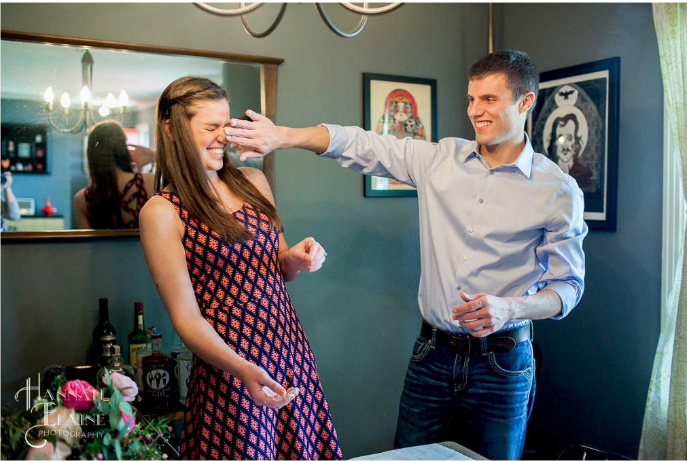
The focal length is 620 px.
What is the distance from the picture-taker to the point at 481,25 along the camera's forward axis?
328 centimetres

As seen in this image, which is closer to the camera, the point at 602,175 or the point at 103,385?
the point at 103,385

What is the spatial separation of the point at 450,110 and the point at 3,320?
2235 mm

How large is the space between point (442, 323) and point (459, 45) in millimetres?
1798

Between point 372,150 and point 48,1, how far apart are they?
1.35 m

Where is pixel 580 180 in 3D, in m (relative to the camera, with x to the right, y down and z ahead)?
(1.10, -0.23, 2.89)

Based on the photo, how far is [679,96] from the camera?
2.36 metres

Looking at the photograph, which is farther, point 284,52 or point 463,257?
point 284,52

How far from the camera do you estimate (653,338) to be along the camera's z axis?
8.56ft

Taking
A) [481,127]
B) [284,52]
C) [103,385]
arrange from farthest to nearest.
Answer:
[284,52] > [103,385] > [481,127]

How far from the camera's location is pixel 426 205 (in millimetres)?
2062

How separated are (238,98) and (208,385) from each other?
4.67 feet

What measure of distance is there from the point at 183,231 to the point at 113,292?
1018mm

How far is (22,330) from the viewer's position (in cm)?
232

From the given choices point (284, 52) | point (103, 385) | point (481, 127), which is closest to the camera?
point (481, 127)

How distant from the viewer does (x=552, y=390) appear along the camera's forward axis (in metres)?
3.08

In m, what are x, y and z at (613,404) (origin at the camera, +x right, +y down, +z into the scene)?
(1.20, 0.78, 2.76)

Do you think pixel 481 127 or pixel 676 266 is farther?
pixel 676 266

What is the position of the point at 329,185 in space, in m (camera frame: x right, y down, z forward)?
(-0.07, -0.21, 2.89)

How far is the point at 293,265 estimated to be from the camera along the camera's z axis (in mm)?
1746

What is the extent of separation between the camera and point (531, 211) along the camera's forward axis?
1907mm

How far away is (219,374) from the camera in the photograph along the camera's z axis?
1582 millimetres

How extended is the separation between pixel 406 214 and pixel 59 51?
5.52 ft
